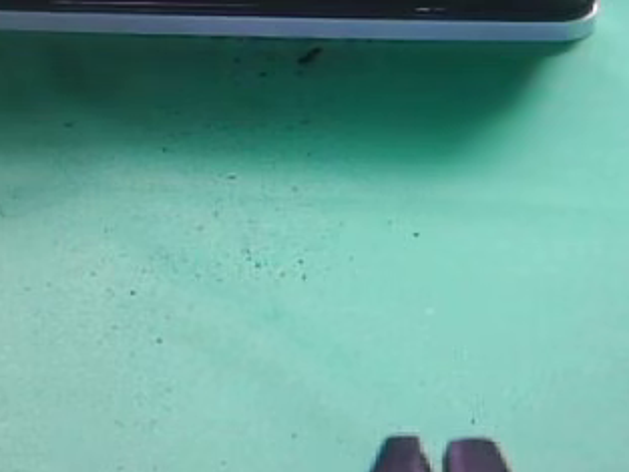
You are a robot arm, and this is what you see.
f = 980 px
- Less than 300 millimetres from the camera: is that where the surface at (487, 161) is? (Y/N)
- N.
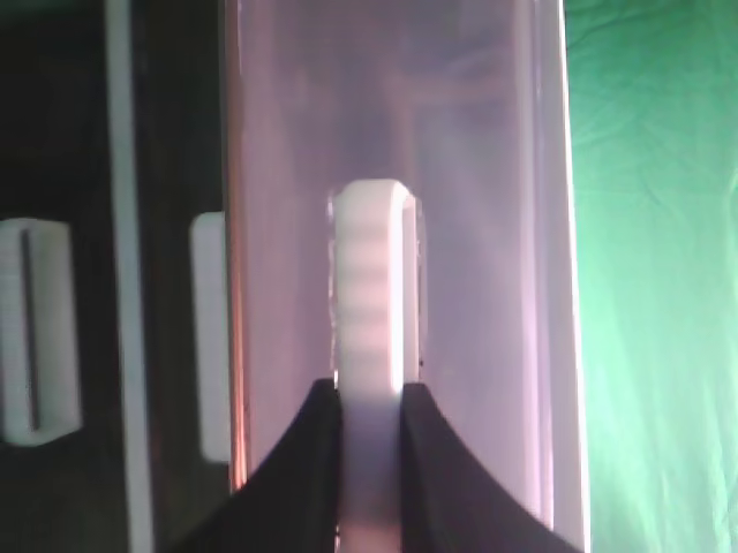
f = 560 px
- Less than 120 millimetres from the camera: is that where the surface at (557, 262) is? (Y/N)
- N.
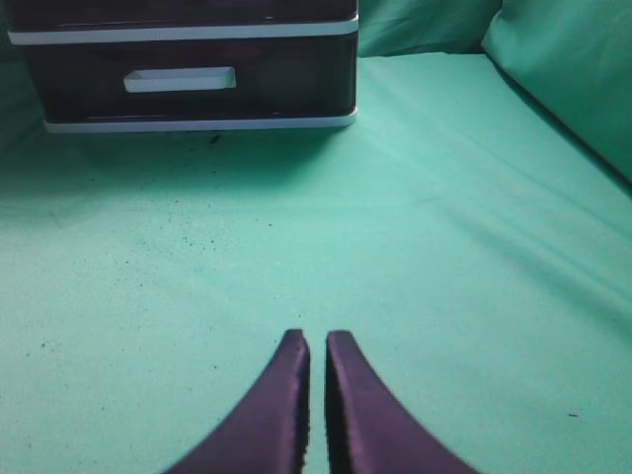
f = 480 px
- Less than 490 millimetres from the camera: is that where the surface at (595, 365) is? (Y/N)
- Y.
